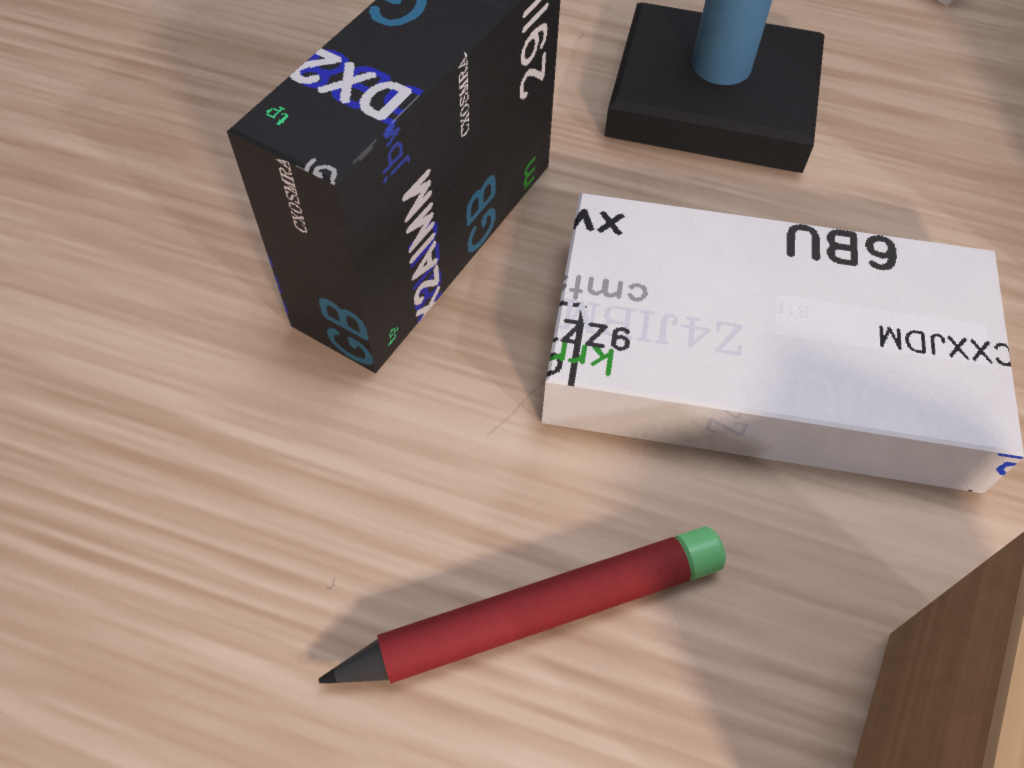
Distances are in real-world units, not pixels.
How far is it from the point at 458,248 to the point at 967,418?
0.428 feet

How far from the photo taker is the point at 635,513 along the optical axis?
213 mm

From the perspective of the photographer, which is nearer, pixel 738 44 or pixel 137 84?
pixel 738 44

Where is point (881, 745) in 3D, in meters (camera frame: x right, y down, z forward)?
(0.071, 0.069, 0.172)

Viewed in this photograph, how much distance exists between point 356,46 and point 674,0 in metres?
0.16

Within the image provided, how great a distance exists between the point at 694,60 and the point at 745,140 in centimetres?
3.0

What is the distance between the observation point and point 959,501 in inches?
8.50

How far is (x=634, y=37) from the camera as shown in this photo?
28.1 centimetres

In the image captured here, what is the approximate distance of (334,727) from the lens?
0.19 metres

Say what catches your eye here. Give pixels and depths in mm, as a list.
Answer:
- pen [533, 608]: 190 mm

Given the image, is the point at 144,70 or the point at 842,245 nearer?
the point at 842,245

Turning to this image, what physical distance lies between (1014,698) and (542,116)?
7.06 inches

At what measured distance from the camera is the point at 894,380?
0.685 feet

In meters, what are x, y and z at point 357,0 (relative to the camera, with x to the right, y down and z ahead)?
(-0.054, -0.133, 0.312)

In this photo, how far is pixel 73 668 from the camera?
0.629 feet

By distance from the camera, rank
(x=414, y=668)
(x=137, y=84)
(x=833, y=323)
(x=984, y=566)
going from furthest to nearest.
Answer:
(x=137, y=84), (x=833, y=323), (x=414, y=668), (x=984, y=566)

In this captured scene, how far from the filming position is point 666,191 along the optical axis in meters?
0.27

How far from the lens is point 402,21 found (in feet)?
0.65
